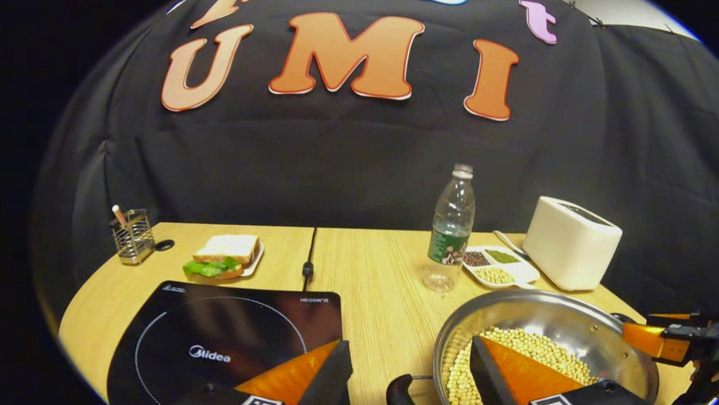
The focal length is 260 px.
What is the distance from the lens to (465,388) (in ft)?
0.561

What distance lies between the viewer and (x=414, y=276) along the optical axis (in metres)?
0.428

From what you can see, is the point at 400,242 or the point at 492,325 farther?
the point at 400,242

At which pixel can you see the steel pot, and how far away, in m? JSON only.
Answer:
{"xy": [571, 317], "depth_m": 0.212}

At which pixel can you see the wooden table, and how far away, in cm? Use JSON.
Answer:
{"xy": [381, 294], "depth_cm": 37.3}

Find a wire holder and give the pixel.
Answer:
(132, 237)

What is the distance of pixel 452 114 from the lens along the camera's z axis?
61.4 centimetres

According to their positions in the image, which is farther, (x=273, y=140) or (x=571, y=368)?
(x=273, y=140)

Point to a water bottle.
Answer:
[451, 230]

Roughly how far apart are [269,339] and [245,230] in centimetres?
44.1

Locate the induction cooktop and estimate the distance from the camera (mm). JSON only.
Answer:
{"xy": [216, 342], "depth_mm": 203}

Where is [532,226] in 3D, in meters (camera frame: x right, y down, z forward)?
(0.391, 0.052, 0.473)

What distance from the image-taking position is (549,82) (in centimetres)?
49.8

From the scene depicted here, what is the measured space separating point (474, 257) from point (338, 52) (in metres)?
0.648

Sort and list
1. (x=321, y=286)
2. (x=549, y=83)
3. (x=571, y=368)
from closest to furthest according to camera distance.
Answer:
(x=571, y=368), (x=321, y=286), (x=549, y=83)

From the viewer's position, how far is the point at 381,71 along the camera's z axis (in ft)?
1.869

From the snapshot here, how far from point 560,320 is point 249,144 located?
2.547 feet

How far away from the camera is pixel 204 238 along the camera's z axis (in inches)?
20.97

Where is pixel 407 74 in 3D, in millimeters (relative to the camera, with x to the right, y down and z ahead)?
(108, -385, 576)

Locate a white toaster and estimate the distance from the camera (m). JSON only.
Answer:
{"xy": [571, 243], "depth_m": 0.328}

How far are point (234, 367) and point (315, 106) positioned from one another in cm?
61.5

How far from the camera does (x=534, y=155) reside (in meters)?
0.593

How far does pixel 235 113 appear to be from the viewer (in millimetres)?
586
